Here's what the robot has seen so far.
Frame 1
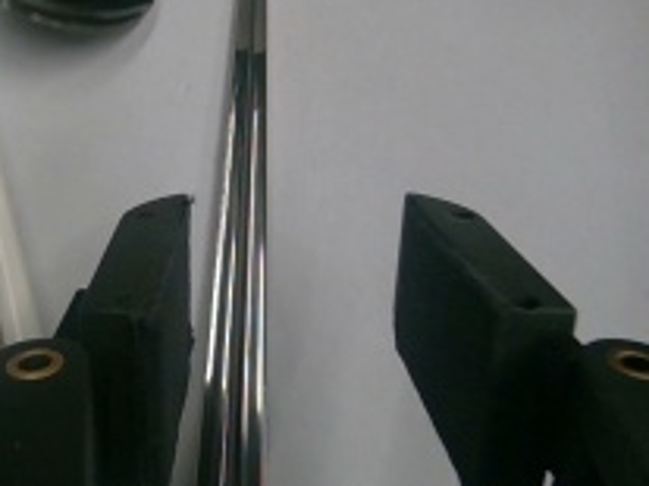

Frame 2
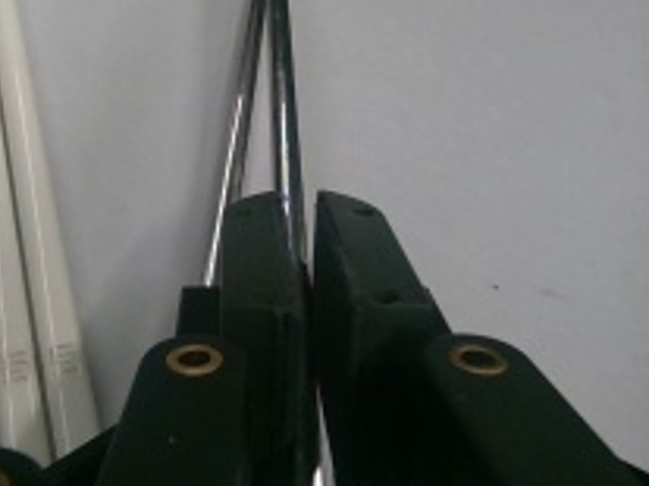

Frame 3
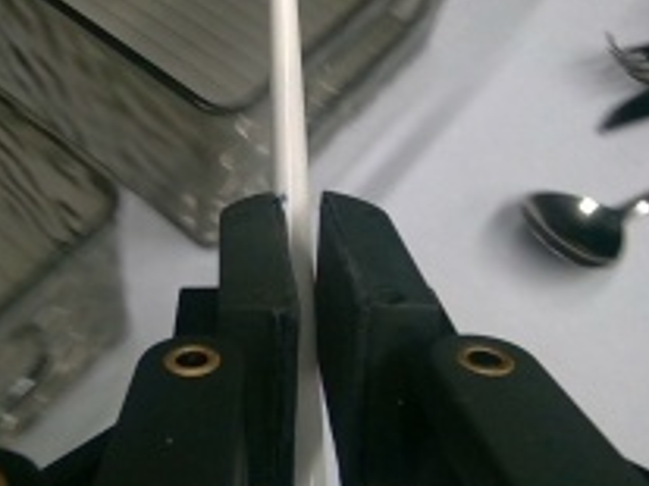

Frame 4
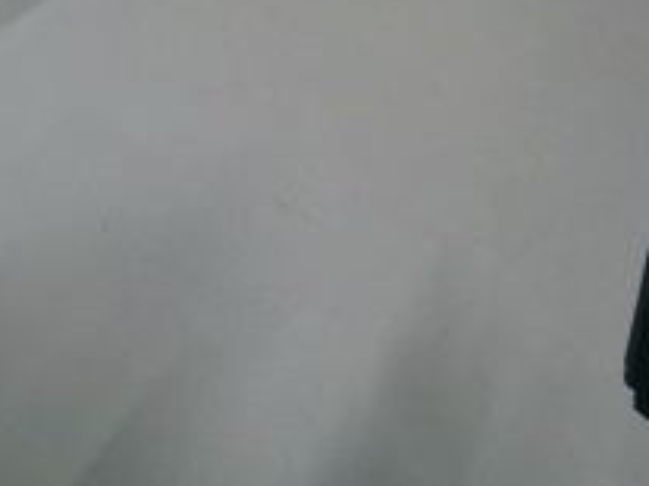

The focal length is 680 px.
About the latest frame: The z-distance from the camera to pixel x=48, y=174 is 155 mm.
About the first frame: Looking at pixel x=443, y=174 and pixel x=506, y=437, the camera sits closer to pixel x=506, y=437.
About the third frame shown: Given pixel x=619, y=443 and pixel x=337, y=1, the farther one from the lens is pixel x=337, y=1.
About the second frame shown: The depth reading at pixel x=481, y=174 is 166 mm.
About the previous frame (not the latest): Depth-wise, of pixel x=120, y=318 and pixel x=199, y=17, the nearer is pixel x=120, y=318.
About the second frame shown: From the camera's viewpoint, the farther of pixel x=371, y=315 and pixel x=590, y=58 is pixel x=590, y=58.
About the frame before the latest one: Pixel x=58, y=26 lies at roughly 193 mm from the camera.
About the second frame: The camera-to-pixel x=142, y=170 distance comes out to 140 mm.
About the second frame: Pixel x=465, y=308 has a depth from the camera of 148 mm.
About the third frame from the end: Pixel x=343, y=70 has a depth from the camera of 168 mm.
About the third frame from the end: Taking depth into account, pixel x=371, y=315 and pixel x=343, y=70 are 107 mm apart.
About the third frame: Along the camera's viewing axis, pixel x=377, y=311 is 79 mm out.
